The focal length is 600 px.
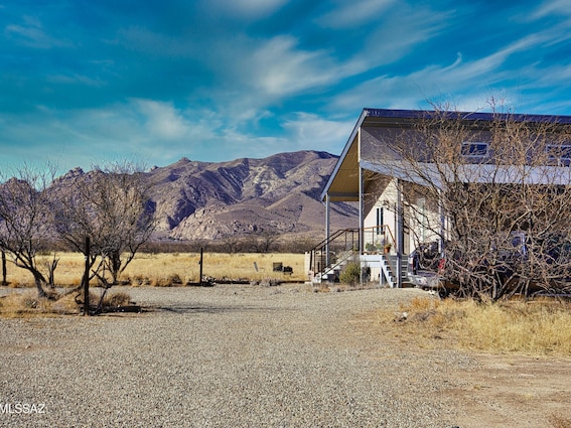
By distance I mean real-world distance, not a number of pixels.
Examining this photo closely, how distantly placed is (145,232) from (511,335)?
15.1 metres

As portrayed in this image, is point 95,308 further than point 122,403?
Yes

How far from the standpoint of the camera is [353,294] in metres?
19.7

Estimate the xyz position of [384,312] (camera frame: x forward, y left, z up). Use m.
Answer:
(14.61, -2.41, -2.41)

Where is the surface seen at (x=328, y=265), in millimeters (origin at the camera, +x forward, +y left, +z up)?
(25968, -1883, -2235)

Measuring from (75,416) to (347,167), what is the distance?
2086 centimetres

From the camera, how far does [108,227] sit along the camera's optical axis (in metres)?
18.0

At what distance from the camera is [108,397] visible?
6.69 meters

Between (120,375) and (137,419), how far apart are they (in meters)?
2.11

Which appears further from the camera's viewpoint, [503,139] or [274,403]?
[503,139]

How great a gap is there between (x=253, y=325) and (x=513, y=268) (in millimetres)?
5677

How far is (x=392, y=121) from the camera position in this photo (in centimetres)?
2209

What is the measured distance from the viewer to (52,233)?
18.7 metres

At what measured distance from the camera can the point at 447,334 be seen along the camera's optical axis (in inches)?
446

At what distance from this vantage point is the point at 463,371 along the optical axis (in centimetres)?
826

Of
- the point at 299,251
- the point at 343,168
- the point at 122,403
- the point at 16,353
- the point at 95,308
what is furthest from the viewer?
the point at 299,251

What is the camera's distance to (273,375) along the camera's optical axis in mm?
7921

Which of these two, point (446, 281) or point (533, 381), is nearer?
point (533, 381)

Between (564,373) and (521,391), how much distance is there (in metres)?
1.35

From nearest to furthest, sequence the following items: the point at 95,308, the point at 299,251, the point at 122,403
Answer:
the point at 122,403 < the point at 95,308 < the point at 299,251

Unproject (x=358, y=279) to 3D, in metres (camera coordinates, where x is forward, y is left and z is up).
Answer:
(23.58, -2.86, -2.59)

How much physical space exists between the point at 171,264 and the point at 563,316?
32629 millimetres

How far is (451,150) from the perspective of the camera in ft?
42.2
